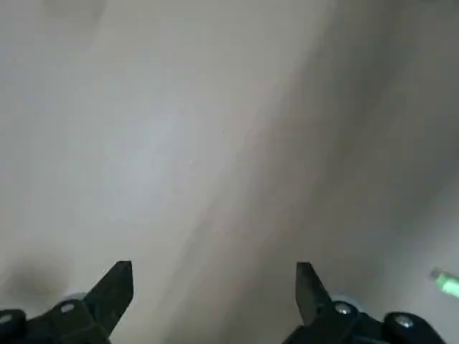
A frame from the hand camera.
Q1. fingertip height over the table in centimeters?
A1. 33.1 centimeters.

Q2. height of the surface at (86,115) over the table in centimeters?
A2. 0.0 centimeters.

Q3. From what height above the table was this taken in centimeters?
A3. 47.1 centimeters.

